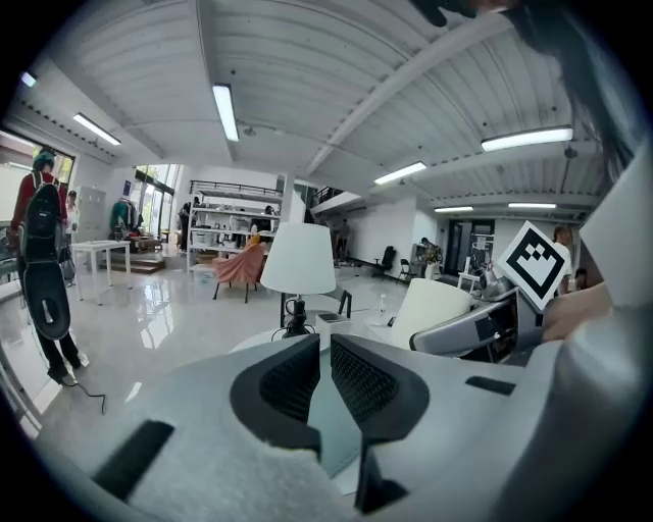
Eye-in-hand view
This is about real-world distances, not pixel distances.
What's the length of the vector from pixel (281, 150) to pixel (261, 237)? Approximately 1.97 m.
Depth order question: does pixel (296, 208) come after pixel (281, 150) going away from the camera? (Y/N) Y.
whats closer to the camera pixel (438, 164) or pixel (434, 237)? Pixel (438, 164).
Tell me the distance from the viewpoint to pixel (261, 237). Approximately 3.39 m.
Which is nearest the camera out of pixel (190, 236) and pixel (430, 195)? Pixel (190, 236).
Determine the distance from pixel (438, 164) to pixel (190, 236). Approximately 5.23 m.
